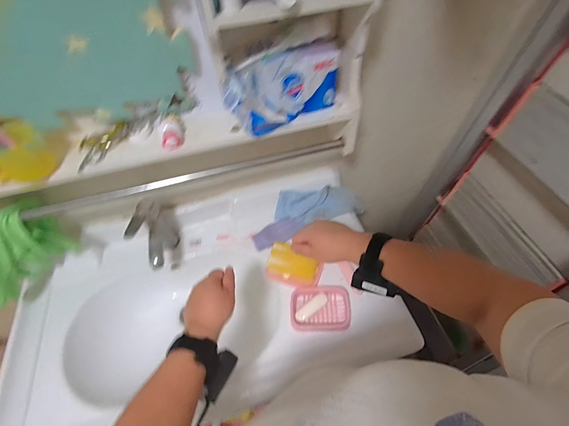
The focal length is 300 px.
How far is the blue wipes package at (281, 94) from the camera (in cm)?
50.9
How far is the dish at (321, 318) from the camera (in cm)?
64.8
